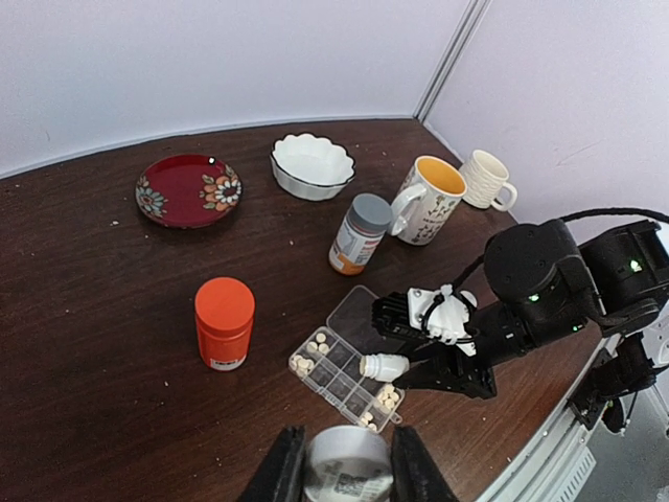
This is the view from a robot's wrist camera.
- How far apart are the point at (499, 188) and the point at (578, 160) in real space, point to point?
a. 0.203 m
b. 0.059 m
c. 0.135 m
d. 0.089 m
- a
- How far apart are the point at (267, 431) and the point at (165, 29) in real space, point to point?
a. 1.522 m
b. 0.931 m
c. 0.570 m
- c
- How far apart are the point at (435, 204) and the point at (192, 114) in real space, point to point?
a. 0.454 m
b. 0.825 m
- a
